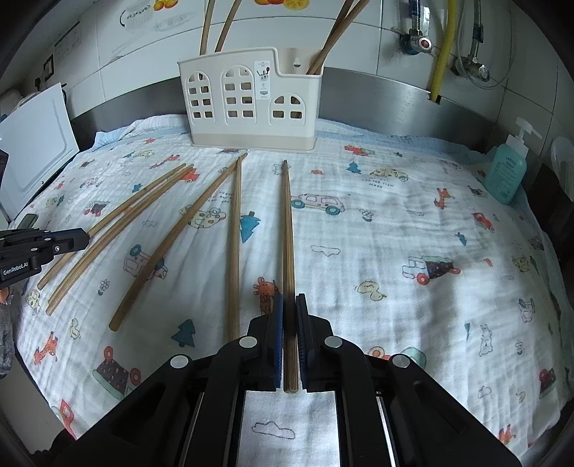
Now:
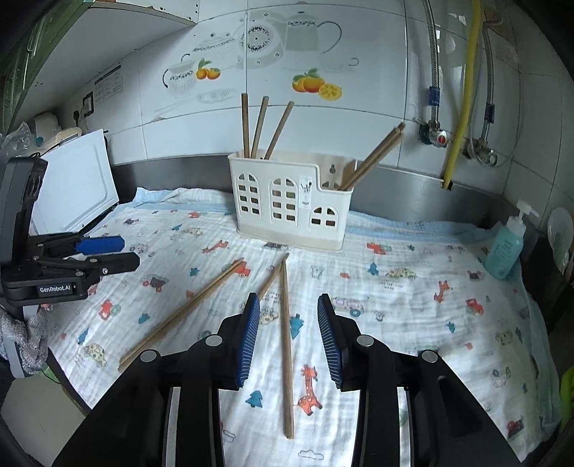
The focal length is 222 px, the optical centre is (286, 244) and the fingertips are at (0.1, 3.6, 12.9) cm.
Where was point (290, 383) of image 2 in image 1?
[236, 303]
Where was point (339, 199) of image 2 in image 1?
[305, 85]
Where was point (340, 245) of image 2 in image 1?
[311, 144]
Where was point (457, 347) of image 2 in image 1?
[476, 261]
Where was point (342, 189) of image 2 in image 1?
[308, 74]
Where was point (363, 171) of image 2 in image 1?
[330, 46]
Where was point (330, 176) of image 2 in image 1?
[294, 69]
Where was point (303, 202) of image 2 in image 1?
[261, 92]
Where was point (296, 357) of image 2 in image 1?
[246, 266]
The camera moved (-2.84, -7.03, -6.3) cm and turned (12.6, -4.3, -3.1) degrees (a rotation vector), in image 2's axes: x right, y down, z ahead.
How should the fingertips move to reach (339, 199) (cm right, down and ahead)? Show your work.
Match in image 1: (305, 85)
Lens distortion: too large to triangulate
Depth by eye ~ 30.5 cm
Right of the camera ~ 7.6 cm
Down from the camera ~ -6.4 cm
From the fingertips = (right, down, depth) - fingertips = (7.6, -6.4, 30.5) - (0.1, 3.6, 12.9) = (7.5, -10.0, 17.6) cm
Between the fingers? no
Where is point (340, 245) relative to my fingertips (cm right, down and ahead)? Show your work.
Match in image 1: (311, 144)
Lens distortion: too large to triangulate
Depth by eye ~ 35.5 cm
Right of the camera ~ 8.9 cm
Down from the camera ~ 0.2 cm
From the fingertips = (right, down, depth) - fingertips = (8.9, 0.2, 35.5) - (0.1, 3.6, 12.9) = (8.8, -3.4, 22.6) cm
Between the fingers? no
